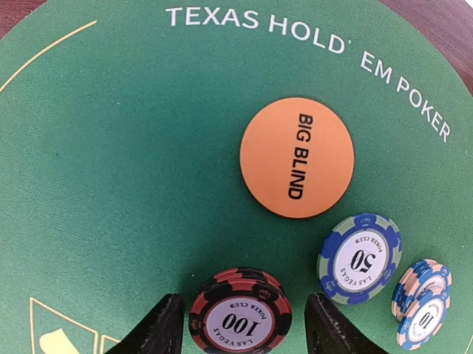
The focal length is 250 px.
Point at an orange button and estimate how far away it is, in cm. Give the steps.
Position in the image: (298, 155)
Edges: (297, 97), (297, 217)
Size in the image = 217 - 97 = 120 px
Real size ~ 4.9 cm
Depth = focal length * real size / size in the image = 250 * 4.9 / 120 = 10.2 cm
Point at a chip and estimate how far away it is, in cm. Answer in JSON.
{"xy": [362, 250], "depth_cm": 9.0}
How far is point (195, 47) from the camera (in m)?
0.098
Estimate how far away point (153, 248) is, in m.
0.095
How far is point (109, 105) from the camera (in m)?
0.094
